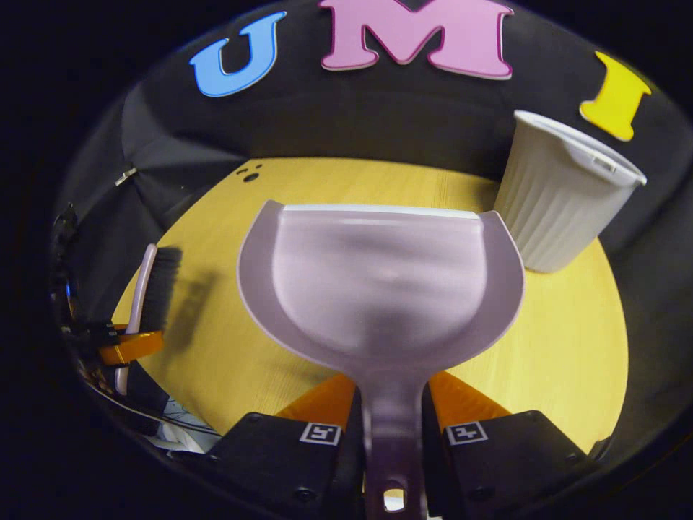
How far does the seemingly empty dustpan at pixel (380, 282) lie from the point of view of this shot, in cm? roughly 17.3 centimetres
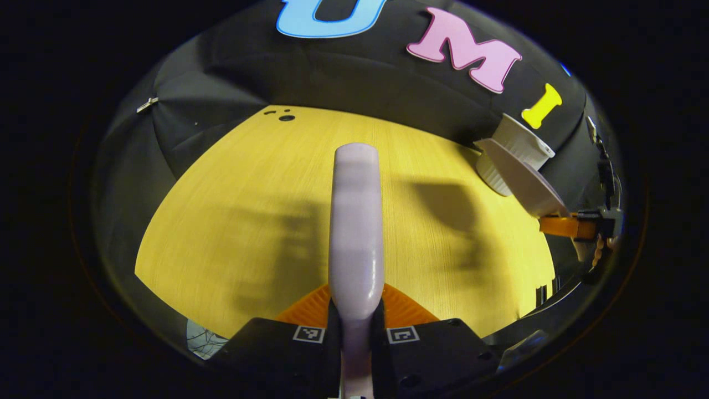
How far does the broom at pixel (356, 232) lie from the point of view of this shot, in cm? roughly 11.7 centimetres
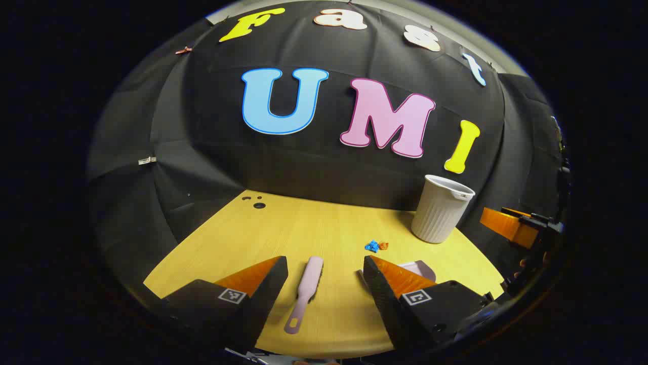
How far does the spot at (267, 83) lie from the point of view of this shot, in cm? roughly 40.3 centimetres
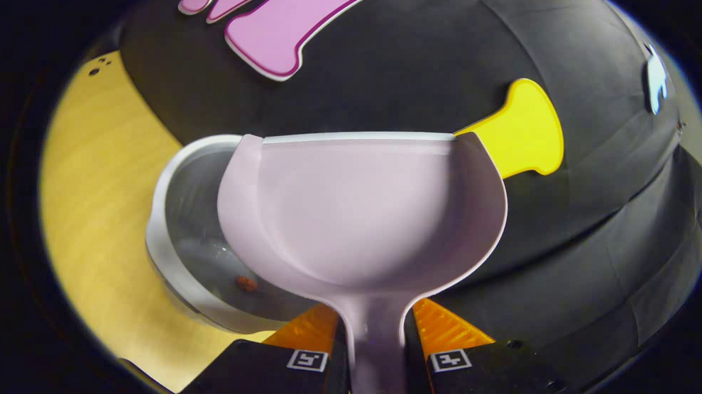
How far does the dustpan at pixel (361, 212) lie from the point of view of this shot, in cm? roughly 17.0 centimetres
